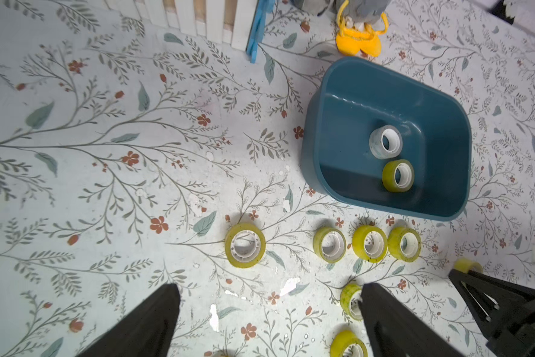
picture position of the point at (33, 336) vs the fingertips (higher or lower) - lower
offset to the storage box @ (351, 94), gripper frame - 114 millimeters right, 58 millimeters up and 263 millimeters forward
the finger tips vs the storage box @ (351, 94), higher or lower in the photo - lower
